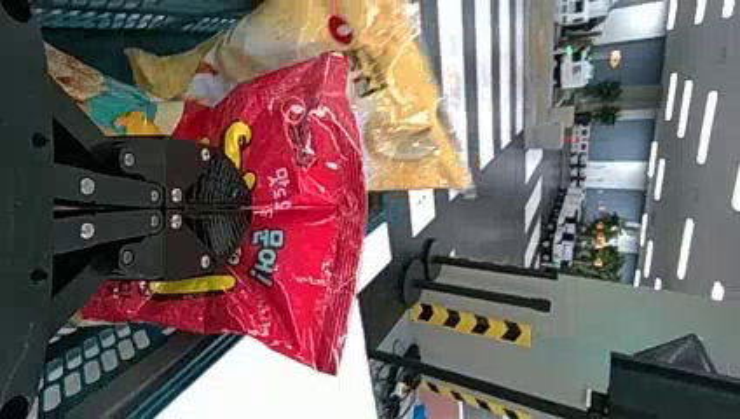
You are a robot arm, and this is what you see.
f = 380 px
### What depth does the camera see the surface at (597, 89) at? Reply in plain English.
It's about 11.96m away.

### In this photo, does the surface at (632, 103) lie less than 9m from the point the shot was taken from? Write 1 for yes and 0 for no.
0

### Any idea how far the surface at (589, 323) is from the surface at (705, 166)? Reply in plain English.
I'd say 6.10m.

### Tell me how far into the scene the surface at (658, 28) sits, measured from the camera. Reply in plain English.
10.81m from the camera.

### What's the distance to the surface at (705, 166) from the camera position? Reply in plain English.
About 6.33m from the camera.

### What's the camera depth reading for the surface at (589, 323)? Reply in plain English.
Around 2.29m.

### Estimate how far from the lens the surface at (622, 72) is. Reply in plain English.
The depth is 11.47m.

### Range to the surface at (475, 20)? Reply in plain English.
Close to 3.43m.

